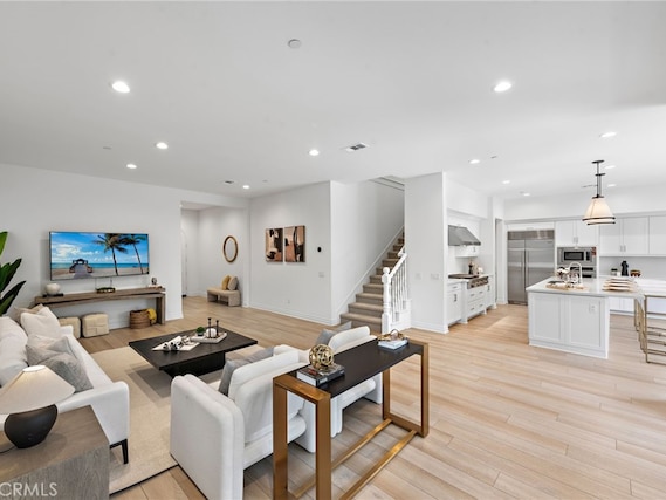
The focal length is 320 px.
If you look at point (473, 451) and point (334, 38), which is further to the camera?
point (473, 451)

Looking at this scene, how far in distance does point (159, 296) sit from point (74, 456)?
5116 mm

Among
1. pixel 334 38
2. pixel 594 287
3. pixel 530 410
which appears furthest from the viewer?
pixel 594 287

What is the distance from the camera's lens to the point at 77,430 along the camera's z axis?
168 centimetres

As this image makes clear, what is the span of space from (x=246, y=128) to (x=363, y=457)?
10.9ft

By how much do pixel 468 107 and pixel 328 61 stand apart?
1.53m

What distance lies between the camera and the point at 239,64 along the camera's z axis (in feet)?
7.46

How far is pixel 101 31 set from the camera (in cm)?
187

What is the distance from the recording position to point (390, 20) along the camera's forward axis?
6.16ft

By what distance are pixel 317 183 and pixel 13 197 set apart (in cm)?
507

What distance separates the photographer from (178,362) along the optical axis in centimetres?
324

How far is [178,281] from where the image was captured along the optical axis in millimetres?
6702

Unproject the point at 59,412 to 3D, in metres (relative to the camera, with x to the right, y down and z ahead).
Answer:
(-1.75, 1.03, 1.92)

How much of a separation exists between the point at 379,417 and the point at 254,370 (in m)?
1.42

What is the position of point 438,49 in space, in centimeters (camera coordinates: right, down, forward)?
(70, -135, 216)

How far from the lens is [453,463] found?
2315mm

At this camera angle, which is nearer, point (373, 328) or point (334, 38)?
point (334, 38)

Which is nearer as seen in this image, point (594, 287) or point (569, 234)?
point (594, 287)

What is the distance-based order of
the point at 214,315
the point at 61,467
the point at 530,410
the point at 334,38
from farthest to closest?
the point at 214,315
the point at 530,410
the point at 334,38
the point at 61,467

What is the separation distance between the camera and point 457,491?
205 centimetres

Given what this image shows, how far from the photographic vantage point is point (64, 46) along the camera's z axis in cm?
200

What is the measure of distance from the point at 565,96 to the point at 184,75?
127 inches

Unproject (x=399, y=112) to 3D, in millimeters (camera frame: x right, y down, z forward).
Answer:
(648, -1350, 3147)
